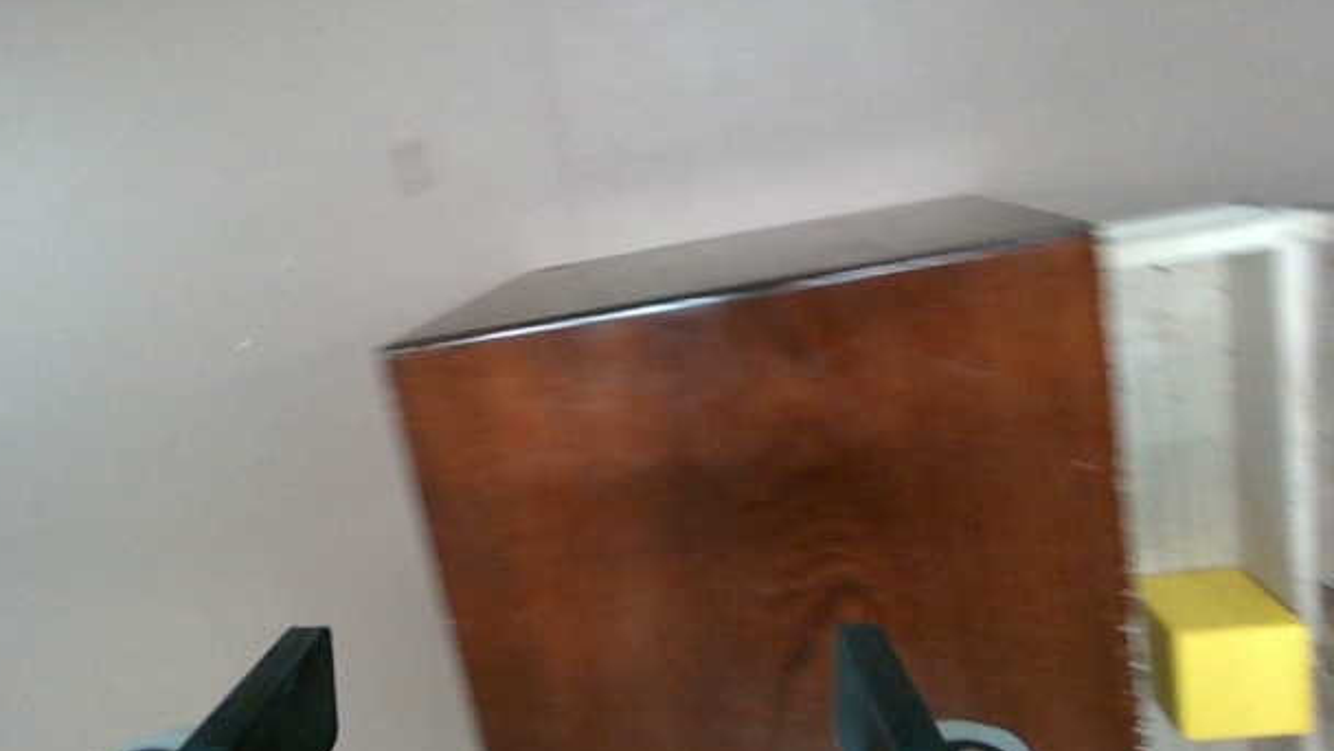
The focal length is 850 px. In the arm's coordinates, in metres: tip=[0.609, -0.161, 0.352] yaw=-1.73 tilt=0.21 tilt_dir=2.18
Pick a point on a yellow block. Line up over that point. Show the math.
Yellow block: pixel (1234, 659)
Spot straight below the gripper: (673, 411)
Gap right in the image ≈ 0.229 m
Gap up in the image ≈ -0.119 m
Image right, in the arm's axes = (cos(yaw), sin(yaw)) = (cos(-1.73), sin(-1.73)) = (-0.159, -0.987)
Image up, in the arm's axes = (-sin(yaw), cos(yaw)) = (0.987, -0.159)
Move = gap right × image right + gap up × image up = 0.229 × (-0.159, -0.987) + (-0.119) × (0.987, -0.159) = (-0.154, -0.207) m
Target = tip + move = (0.609, -0.161) + (-0.154, -0.207) = (0.455, -0.368) m
Length of the move = √((-0.154)² + (-0.207)²) = 0.258 m
Lined up already (within 0.02 m)? 0.258 ≥ 0.02, so no
